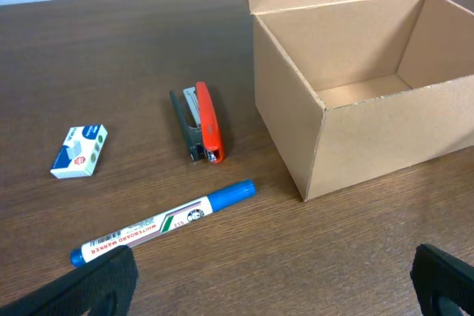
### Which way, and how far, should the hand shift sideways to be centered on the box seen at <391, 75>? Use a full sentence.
I need to move sideways to line up with the box seen at <391, 75>, and the move is 14.3 cm right.

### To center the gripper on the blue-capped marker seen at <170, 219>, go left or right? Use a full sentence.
To line up with the blue-capped marker seen at <170, 219>, the gripper must shift left.

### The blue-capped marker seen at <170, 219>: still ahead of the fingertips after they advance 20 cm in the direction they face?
No

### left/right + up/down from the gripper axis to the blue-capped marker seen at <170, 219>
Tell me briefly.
Move the gripper 8.1 cm left and 6.4 cm down.

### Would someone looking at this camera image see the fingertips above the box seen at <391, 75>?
No.

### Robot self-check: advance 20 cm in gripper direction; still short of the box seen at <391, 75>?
Yes

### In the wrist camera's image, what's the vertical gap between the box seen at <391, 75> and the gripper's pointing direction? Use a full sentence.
The up/down offset of the box seen at <391, 75> from the tool axis, in the end effector's frame, is 0.8 cm up.

